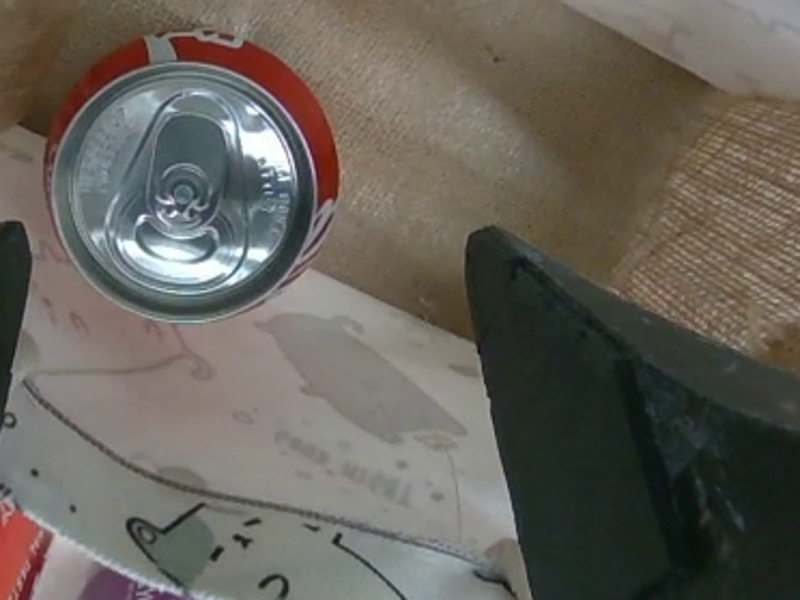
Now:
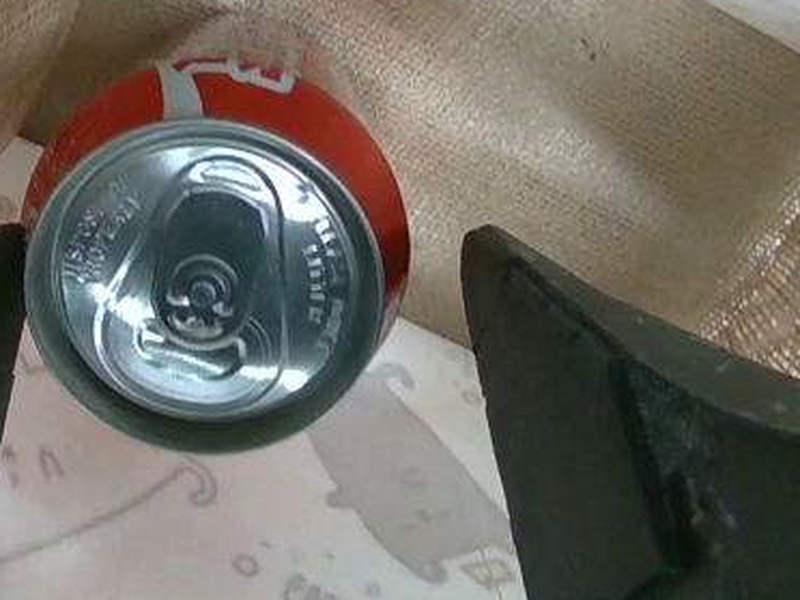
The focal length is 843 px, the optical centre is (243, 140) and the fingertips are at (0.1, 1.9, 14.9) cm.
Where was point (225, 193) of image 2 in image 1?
[198, 116]
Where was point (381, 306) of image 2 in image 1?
[316, 203]
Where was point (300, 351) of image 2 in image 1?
[258, 236]
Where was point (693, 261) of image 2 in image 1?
[585, 228]
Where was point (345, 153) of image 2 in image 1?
[291, 92]
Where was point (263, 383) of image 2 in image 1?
[233, 259]
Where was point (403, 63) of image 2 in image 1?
[345, 67]
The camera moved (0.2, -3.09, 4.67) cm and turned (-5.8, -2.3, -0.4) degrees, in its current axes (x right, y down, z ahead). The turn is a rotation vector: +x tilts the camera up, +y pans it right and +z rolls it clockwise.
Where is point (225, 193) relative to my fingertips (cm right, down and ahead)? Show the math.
Match in image 1: (198, 116)
Lens distortion: small
With the camera's turn undone = (198, 116) rotated by (5.8, 2.3, 0.4) degrees = (232, 30)
Disparity in y = 30 - 193 = -163 px
Pixels from centre = 30 - 140 = -110 px
Depth = (focal length · move down - pixels from centre · move ahead) / disparity = (843 · (-3.09) - (-110) · 4.67) / (-163) = (-2604.87 - (-513.7)) / (-163) = -2091.17 / (-163) = 12.8 cm
Right of the camera = (x - centre x) · depth / focal length = (225 - 243) · 12.8 / 843 = -0.3 cm
Down from the camera = (y - centre y) · depth / focal length = (193 - 140) · 12.8 / 843 = 0.8 cm
Offset = (right, down, depth) - fingertips = (-0.3, 0.8, 12.8) - (0.1, 1.9, 14.9) = (-0.4, -1.1, -2.1) cm
Is that point where the fingertips would close? no
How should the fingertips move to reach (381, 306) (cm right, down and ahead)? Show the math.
Match in image 1: (316, 203)
Lens distortion: small
With the camera's turn undone = (316, 203) rotated by (5.8, 2.3, 0.4) degrees = (350, 118)
Disparity in y = 118 - 306 = -188 px
Pixels from centre = 118 - 140 = -22 px
Depth = (focal length · move down - pixels from centre · move ahead) / disparity = (843 · (-3.09) - (-22) · 4.67) / (-188) = (-2604.87 - (-102.74)) / (-188) = -2502.13 / (-188) = 13.3 cm
Right of the camera = (x - centre x) · depth / focal length = (381 - 243) · 13.3 / 843 = 2.2 cm
Down from the camera = (y - centre y) · depth / focal length = (306 - 140) · 13.3 / 843 = 2.6 cm
Offset = (right, down, depth) - fingertips = (2.2, 2.6, 13.3) - (0.1, 1.9, 14.9) = (2.1, 0.7, -1.6) cm
Is that point where the fingertips would close? maybe
